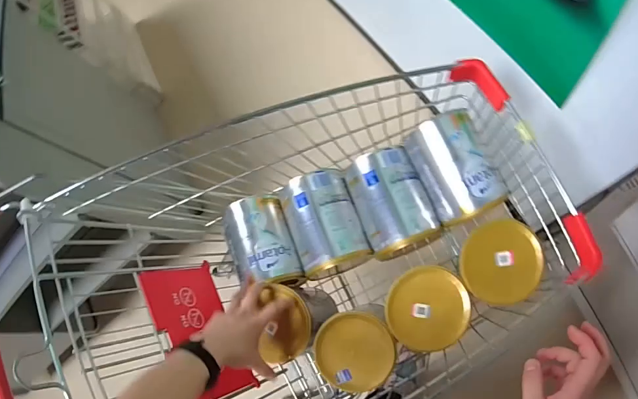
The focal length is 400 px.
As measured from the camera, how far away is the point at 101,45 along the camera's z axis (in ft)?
4.048

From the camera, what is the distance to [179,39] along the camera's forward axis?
1.686m

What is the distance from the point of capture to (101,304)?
1.159m

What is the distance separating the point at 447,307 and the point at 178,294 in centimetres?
41.5

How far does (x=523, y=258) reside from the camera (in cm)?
52.0

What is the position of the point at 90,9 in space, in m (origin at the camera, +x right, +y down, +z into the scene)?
(-0.912, -0.770, 1.281)

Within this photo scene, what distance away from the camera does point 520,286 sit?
52.2 centimetres

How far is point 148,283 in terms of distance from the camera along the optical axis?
0.566 m

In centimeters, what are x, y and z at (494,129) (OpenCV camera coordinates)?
(27.8, -11.7, 59.5)

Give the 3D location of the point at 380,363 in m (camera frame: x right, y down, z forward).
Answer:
(0.088, 0.238, 0.546)

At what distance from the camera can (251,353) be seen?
518mm

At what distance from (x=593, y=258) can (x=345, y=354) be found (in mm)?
385

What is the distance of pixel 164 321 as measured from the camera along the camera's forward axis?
55.3 centimetres

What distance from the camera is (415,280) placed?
552 millimetres
